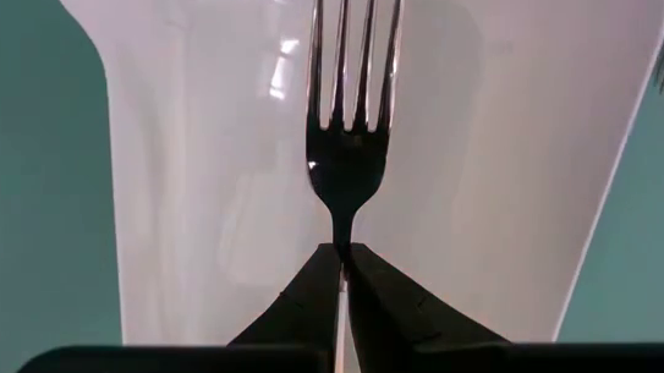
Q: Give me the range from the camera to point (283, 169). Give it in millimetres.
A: Roughly 177 mm from the viewpoint.
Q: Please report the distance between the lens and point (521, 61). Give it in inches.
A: That's 6.7 in.
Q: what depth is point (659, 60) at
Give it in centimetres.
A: Maybe 17.0 cm.
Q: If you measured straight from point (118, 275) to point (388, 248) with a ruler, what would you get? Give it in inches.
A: About 5.3 in, straight-line.
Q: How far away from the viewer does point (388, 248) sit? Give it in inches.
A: 7.5 in or so.
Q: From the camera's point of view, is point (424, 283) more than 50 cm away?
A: no
